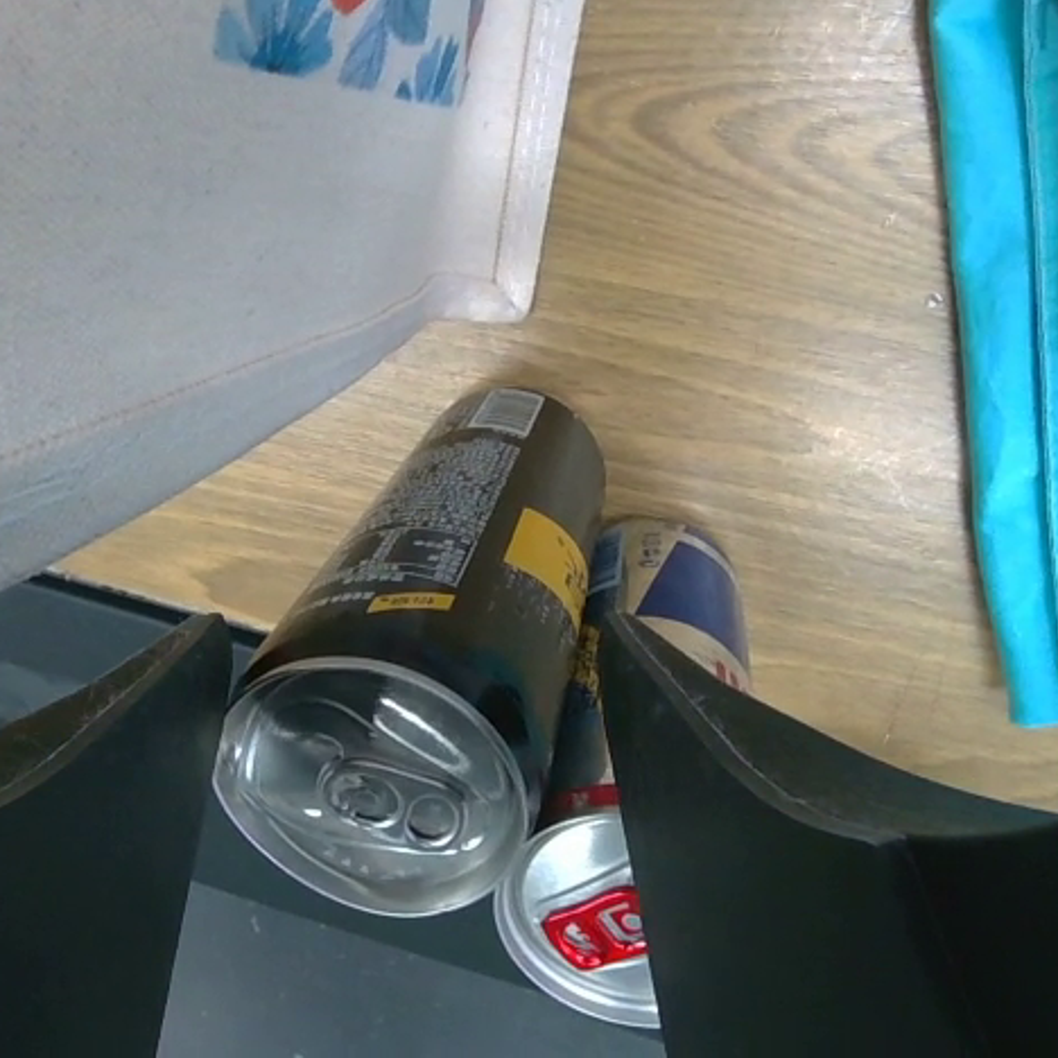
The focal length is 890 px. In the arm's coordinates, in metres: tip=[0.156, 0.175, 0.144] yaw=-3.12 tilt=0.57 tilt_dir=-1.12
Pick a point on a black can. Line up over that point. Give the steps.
Black can: at (441, 584)
Where the gripper would land: (410, 637)
Gap right in the image ≈ 0.002 m
Gap up in the image ≈ 0.005 m
Image right, in the arm's axes = (cos(yaw), sin(yaw)) = (cos(-3.12), sin(-3.12)) = (-1.000, -0.022)
Image up, in the arm's axes = (-sin(yaw), cos(yaw)) = (0.022, -1.000)
Move = gap right × image right + gap up × image up = 0.002 × (-1.000, -0.022) + 0.005 × (0.022, -1.000) = (-0.002, -0.005) m
Target = tip + move = (0.156, 0.175) + (-0.002, -0.005) = (0.154, 0.170) m
Distance to move = √((-0.002)² + (-0.005)²) = 0.005 m
Lined up before moving (within 0.02 m)? 0.005 < 0.02, so yes
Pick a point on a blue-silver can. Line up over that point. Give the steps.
Blue-silver can: at (679, 606)
Where the gripper would land: (410, 637)
Gap right in the image ≈ 0.045 m
Gap up in the image ≈ -0.023 m (measured in the arm's xy plane; from this camera angle, the point appears above the landing spot)
Image right, in the arm's axes = (cos(yaw), sin(yaw)) = (cos(-3.12), sin(-3.12)) = (-1.000, -0.022)
Image up, in the arm's axes = (-sin(yaw), cos(yaw)) = (0.022, -1.000)
Move = gap right × image right + gap up × image up = 0.045 × (-1.000, -0.022) + (-0.023) × (0.022, -1.000) = (-0.046, 0.022) m
Target = tip + move = (0.156, 0.175) + (-0.046, 0.022) = (0.110, 0.197) m
Distance to move = √((-0.046)² + 0.022²) = 0.051 m
Lined up before moving (within 0.02 m)? 0.051 ≥ 0.02, so no
